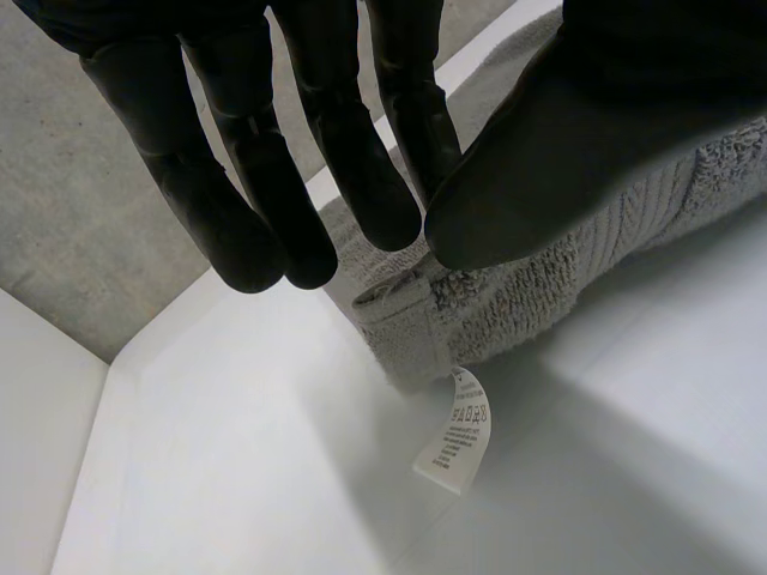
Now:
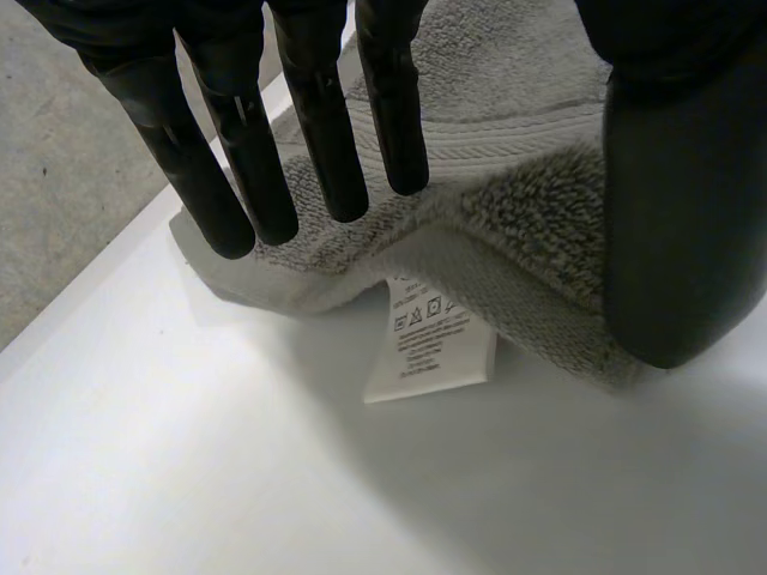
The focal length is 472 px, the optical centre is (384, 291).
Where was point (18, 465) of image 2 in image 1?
[280, 349]
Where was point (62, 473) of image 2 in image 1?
[339, 353]
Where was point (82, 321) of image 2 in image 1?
hidden
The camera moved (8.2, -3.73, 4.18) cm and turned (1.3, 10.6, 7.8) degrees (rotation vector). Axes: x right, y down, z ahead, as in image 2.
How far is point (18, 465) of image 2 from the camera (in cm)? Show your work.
Match in image 1: (280, 349)
Lens distortion: small
With the camera's turn undone = (280, 349) rotated by (-1.3, -10.6, -7.8) degrees = (194, 384)
Parallax in x = 194 - 18 = 176 px
Pixels from centre = 194 - 384 = -190 px
Depth = (focal length * move right - pixels from centre * move ahead) / parallax = (472 * 8.2 - (-190) * 4.18) / 176 = (3870.4 - (-794.2)) / 176 = 4664.6 / 176 = 26.5 cm
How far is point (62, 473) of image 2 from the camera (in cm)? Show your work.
Match in image 1: (339, 353)
Lens distortion: small
With the camera's turn undone = (339, 353) rotated by (-1.3, -10.6, -7.8) degrees = (258, 378)
Parallax in x = 258 - 62 = 196 px
Pixels from centre = 258 - 384 = -126 px
Depth = (focal length * move right - pixels from centre * move ahead) / parallax = (472 * 8.2 - (-126) * 4.18) / 196 = (3870.4 - (-526.68)) / 196 = 4397.08 / 196 = 22.4 cm
